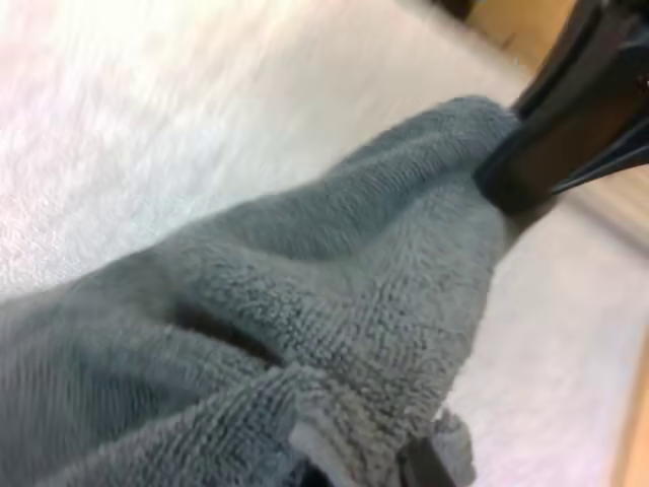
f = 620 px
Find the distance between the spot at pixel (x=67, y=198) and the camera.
~11.5 inches
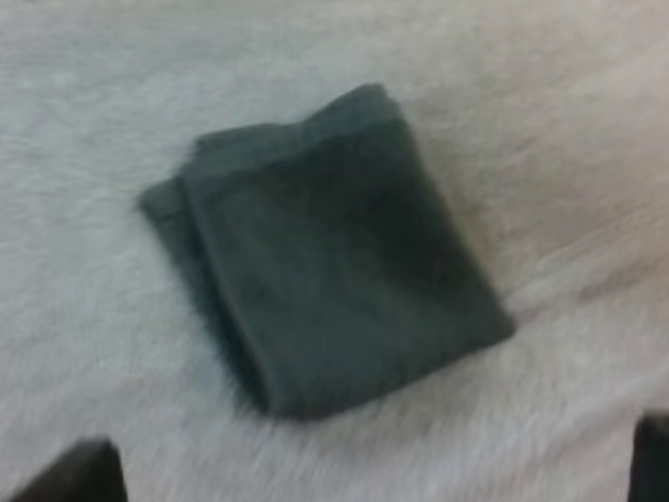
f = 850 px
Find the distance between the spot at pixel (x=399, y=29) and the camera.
~21.4 inches
